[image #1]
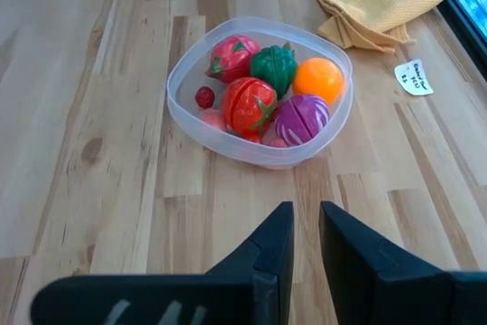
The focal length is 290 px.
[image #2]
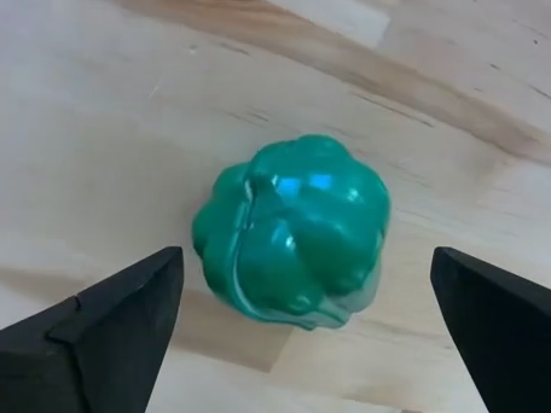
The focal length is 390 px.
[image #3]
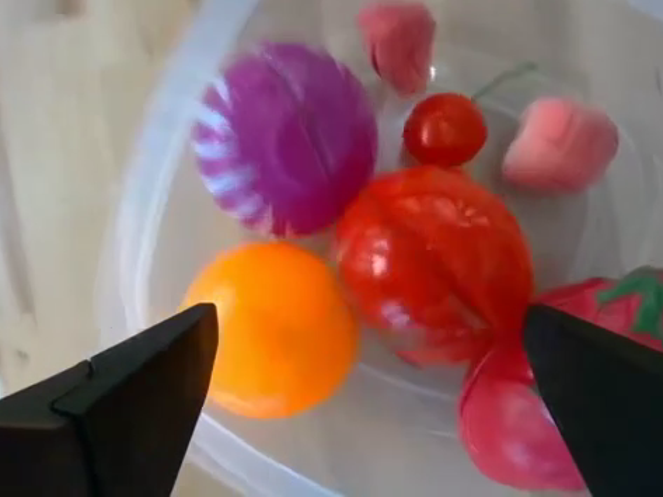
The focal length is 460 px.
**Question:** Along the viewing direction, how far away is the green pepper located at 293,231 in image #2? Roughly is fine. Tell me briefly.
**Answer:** Somewhere near 9 cm.

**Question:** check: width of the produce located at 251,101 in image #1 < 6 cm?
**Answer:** Yep.

